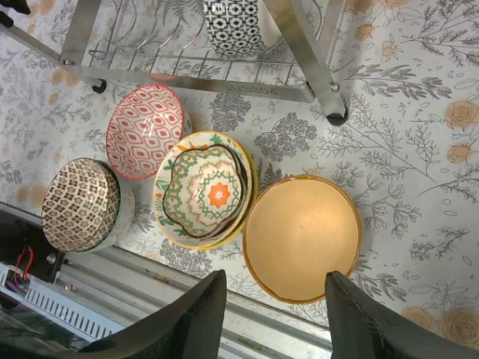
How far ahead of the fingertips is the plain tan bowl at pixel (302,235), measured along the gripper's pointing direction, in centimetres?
14.8 cm
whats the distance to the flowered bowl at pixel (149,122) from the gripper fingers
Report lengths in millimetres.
377 mm
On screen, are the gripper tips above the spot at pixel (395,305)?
yes
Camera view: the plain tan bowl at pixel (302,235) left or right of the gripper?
right
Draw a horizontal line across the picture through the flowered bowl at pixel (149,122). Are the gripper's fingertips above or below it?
below
